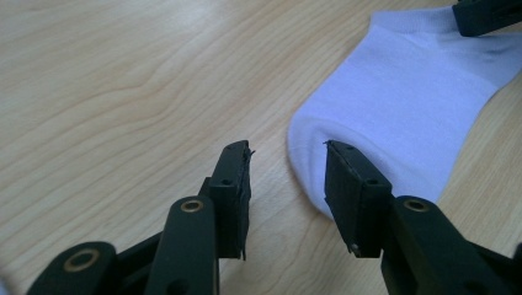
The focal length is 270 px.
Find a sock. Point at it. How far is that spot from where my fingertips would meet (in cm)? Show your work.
Where the fingertips would meet: pixel (283, 165), depth ≈ 11.4 cm
Sock: pixel (398, 102), depth ≈ 15.6 cm
Forward = object depth - fingertip depth = 15.6 - 11.4 = 4.2 cm
Right of the fingertips ≈ 7.1 cm
Down from the fingertips ≈ -3.4 cm
Straight-line distance = √(forward² + right² + down²) = √(4.2² + 7.1² + (-3.4)²) = 8.9 cm
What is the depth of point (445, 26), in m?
0.18
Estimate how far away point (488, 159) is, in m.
0.14
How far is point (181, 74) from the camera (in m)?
0.16
